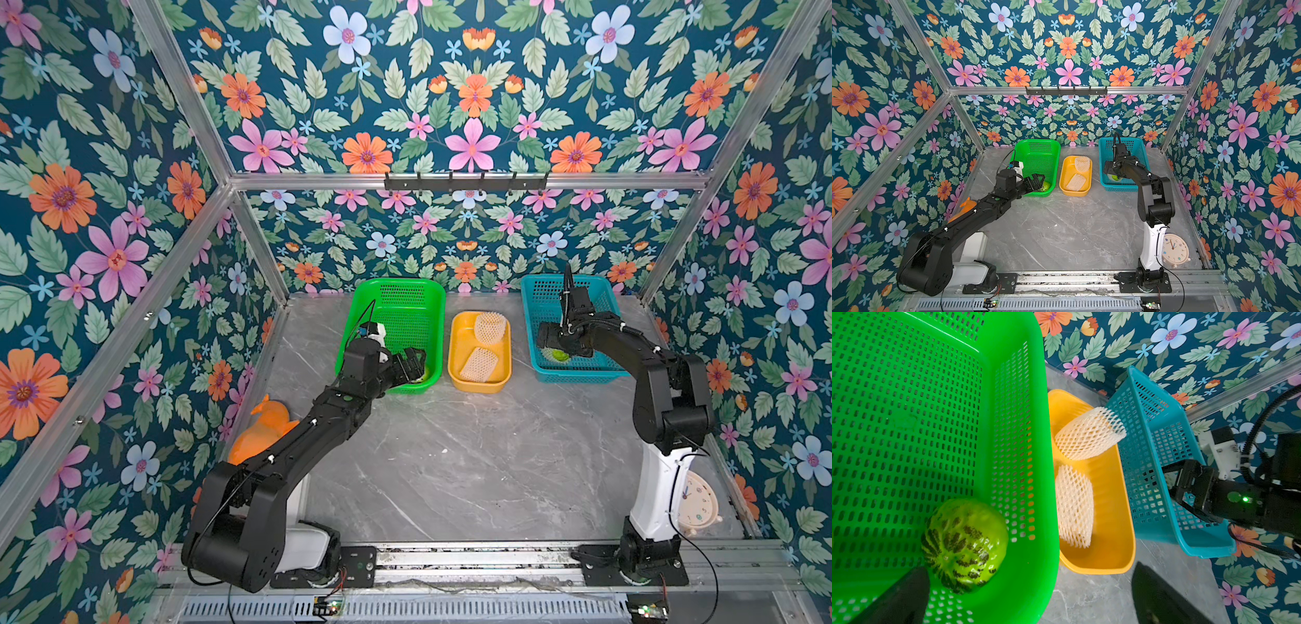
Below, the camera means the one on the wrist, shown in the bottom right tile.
How far in the gripper's pointing direction does the bright green perforated basket at (871, 396) lie beyond the fingertips? (in mm) Answer in JSON. Answer: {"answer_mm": 171}
Robot, is the bare bumpy green custard apple at (964, 545) under 40 mm from your finger tips? Answer in JSON. Answer: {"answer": false}
Move the jaws to point at the bright green perforated basket at (871, 396): how far each way? (in mm) Answer in JSON. Positive means right and down. Answer: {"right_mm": -176, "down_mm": -38}
